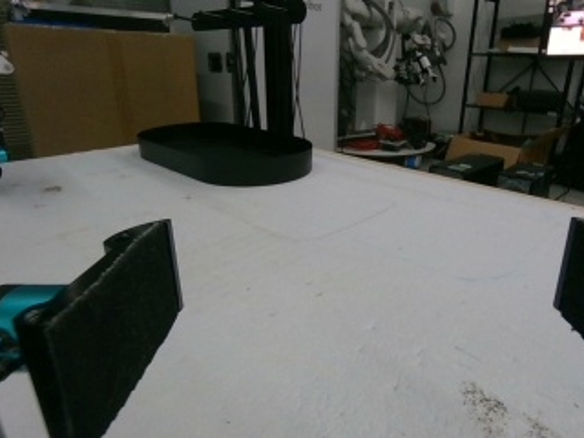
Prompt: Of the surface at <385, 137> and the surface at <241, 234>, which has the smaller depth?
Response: the surface at <241, 234>

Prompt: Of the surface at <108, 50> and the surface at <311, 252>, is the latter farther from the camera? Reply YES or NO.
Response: NO

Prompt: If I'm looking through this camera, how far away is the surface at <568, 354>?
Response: 16.7 cm

